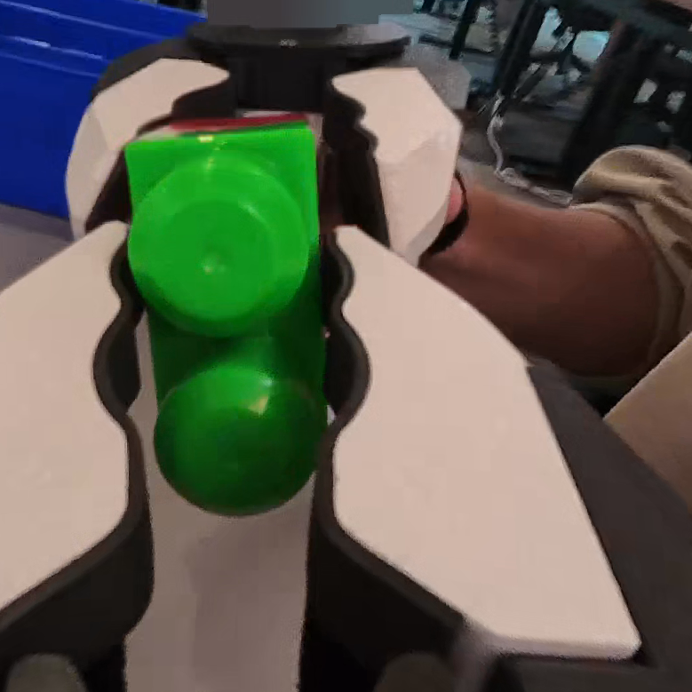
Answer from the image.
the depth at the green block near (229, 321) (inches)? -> That's 4.1 inches.
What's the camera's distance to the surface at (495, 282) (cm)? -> Maybe 37.8 centimetres.
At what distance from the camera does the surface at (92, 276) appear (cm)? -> The surface at (92, 276) sits about 10.5 centimetres away.
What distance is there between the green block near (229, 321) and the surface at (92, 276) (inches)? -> They're about 0.9 inches apart.
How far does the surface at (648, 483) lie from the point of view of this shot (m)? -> Roughly 0.084 metres from the viewpoint.
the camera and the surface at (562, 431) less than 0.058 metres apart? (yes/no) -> No
